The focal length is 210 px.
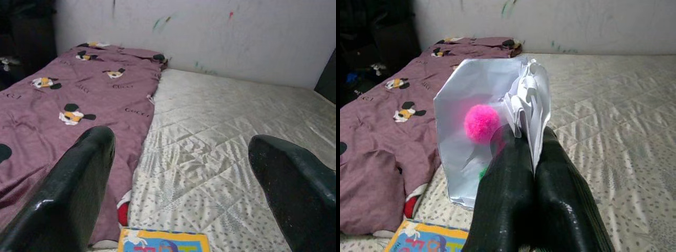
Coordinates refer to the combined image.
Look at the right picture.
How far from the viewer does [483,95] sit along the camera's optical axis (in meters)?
0.12

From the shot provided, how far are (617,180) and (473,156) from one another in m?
0.53

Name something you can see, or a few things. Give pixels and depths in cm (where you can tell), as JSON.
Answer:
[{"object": "pink pompom", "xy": [481, 122], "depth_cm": 10.9}, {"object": "clear plastic bag", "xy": [492, 105]}]

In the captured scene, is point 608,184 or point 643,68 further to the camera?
point 643,68

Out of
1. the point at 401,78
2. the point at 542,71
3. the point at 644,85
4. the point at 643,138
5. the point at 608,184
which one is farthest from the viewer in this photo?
the point at 401,78

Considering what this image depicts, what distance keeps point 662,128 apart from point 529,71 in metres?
0.77

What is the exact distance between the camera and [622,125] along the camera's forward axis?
2.352 ft

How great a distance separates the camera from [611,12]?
1.15 m

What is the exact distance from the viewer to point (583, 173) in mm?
563

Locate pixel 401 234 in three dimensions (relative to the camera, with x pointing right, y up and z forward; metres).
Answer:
(-0.227, -0.237, 0.461)

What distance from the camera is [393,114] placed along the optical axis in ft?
2.74

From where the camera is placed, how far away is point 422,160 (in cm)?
59.9

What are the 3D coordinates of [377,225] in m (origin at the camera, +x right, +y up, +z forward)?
(-0.277, -0.219, 0.461)

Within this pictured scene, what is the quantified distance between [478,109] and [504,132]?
22 mm

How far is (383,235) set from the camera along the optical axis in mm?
462

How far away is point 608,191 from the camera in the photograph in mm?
513

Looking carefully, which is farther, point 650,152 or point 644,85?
point 644,85

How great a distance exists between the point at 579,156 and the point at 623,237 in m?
0.23
